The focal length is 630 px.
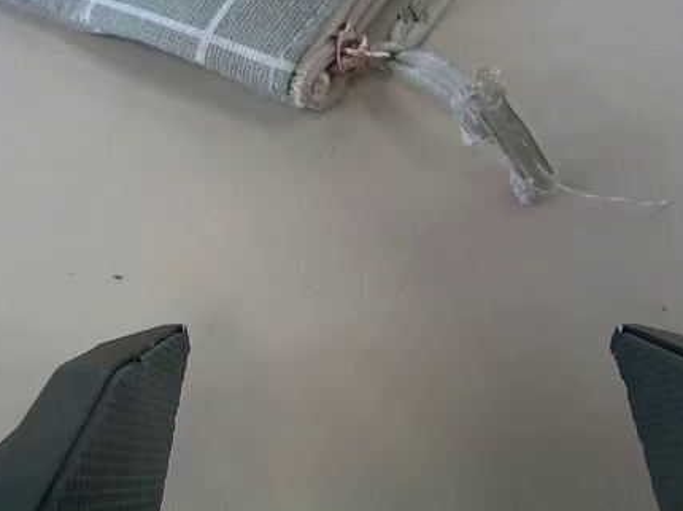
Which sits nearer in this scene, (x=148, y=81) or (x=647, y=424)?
(x=647, y=424)

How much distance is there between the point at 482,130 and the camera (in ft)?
0.43

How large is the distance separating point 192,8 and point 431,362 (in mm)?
98

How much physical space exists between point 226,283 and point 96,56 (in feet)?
0.24

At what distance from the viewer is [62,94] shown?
0.15 metres

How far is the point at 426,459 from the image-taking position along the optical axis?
0.10 metres

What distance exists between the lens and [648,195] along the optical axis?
12.8 centimetres

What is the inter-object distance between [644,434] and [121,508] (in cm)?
7.3

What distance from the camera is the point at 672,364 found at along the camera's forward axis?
0.08 m

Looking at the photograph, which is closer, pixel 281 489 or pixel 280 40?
pixel 281 489

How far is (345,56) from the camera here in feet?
0.47

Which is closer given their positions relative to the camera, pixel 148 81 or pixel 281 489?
pixel 281 489

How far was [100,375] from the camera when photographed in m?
0.07

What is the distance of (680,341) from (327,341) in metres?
0.06

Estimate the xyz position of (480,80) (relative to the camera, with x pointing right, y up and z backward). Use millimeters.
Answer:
(29, 37, -133)

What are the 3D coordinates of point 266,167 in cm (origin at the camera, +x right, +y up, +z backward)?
(-1.6, 1.9, -13.8)

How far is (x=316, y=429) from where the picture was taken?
0.342ft

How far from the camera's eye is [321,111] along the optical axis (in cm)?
14.6

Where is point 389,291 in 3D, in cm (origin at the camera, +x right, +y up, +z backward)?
(0.9, -0.7, -12.1)

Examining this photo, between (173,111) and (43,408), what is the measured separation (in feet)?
0.31

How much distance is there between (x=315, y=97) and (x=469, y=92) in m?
0.03
